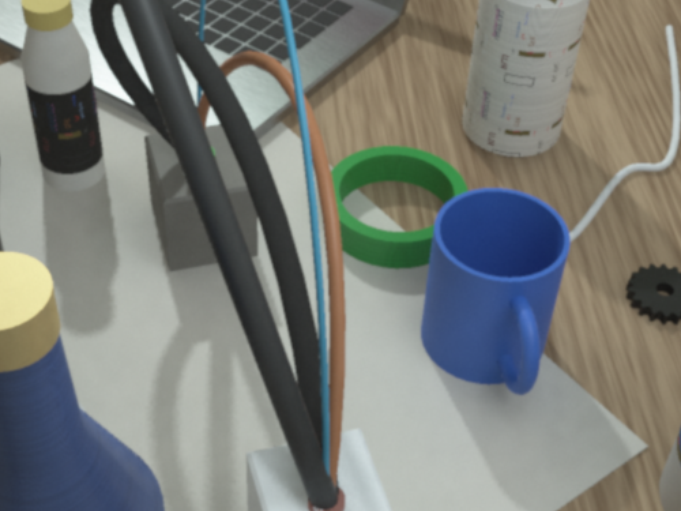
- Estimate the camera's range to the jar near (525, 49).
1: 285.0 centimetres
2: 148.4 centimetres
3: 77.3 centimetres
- 3
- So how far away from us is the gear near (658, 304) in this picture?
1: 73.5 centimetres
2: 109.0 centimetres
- 1
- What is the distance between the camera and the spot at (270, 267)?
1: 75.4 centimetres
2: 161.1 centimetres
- 1
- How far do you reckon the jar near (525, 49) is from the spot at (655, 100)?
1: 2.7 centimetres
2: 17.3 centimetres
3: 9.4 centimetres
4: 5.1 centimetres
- 2
